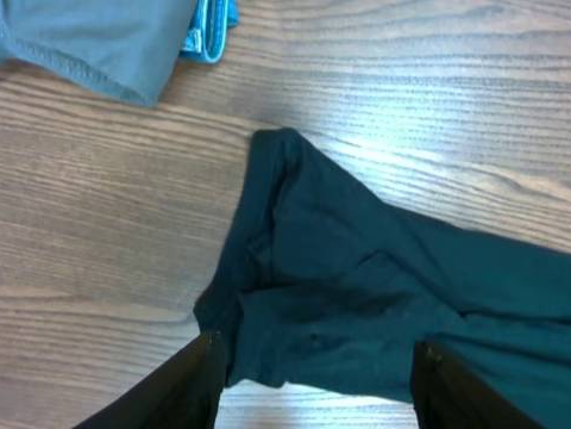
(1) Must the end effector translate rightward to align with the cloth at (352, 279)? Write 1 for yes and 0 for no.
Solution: 1
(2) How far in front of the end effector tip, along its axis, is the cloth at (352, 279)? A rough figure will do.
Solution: About 7 inches along the axis.
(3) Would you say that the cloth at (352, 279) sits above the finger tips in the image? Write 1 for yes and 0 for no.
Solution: 1.
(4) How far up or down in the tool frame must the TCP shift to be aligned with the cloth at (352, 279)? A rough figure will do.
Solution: Move the gripper 4 inches down.
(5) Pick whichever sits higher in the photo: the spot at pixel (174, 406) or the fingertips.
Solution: The fingertips are higher in the photo.
